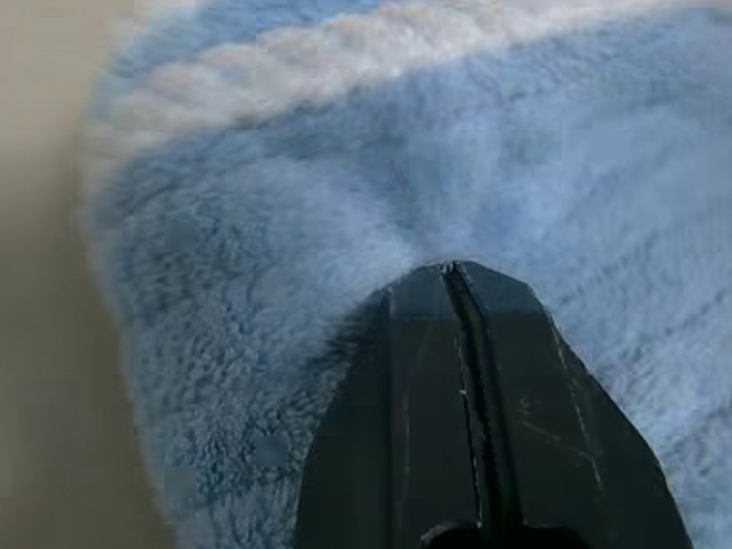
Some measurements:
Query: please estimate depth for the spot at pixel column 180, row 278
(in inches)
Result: Around 3.4 inches.
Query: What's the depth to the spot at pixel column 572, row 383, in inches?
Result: The depth is 2.8 inches.
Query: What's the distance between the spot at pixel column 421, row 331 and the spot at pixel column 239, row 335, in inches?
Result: ~0.9 inches
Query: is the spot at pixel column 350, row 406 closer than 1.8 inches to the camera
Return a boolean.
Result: False
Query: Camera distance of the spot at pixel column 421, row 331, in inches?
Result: Somewhere near 3.0 inches.
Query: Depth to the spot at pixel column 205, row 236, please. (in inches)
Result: 3.5 inches.
